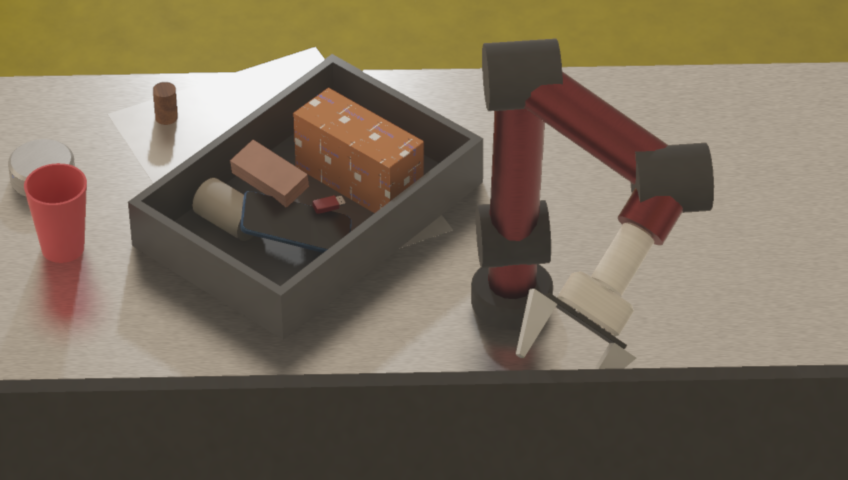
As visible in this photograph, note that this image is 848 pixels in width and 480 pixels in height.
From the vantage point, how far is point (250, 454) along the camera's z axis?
3.410m

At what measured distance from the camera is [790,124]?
159.41 inches

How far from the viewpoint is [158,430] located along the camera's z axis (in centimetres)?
338.1

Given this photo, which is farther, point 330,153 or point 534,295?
point 330,153

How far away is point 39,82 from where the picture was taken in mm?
4121

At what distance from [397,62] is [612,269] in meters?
1.806

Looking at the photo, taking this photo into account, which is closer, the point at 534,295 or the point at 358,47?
the point at 534,295

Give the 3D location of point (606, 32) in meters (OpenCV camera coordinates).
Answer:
(0.310, -0.353, 5.228)

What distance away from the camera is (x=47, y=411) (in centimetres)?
335.7

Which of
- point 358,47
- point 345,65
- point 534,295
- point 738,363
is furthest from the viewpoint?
point 358,47

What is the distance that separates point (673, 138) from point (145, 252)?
2.334ft

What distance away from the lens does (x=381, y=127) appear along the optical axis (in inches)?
153.70

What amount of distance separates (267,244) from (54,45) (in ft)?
4.715

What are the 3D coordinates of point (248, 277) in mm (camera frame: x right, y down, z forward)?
(-213, 46, 3735)

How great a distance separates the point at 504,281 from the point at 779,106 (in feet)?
1.806

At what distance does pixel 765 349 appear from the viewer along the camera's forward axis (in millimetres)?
3742

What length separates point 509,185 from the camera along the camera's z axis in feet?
11.829
